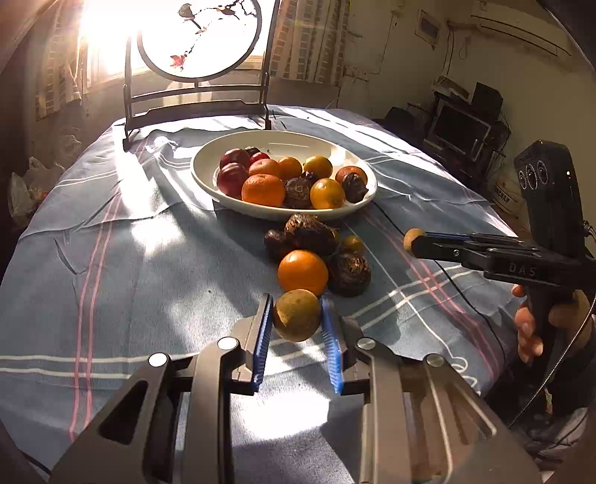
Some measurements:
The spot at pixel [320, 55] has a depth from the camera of 86.9 cm.
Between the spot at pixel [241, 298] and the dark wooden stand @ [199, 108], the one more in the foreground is the spot at pixel [241, 298].
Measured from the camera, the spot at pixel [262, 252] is 21.2 cm away.
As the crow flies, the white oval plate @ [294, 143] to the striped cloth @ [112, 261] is 34.5 cm.
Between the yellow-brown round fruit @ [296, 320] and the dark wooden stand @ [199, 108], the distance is 55.8 cm.
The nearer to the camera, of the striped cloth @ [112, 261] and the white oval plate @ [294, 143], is the striped cloth.
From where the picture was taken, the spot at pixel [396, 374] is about 6.1 cm away.
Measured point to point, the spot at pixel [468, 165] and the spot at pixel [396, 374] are 137.1 cm apart.
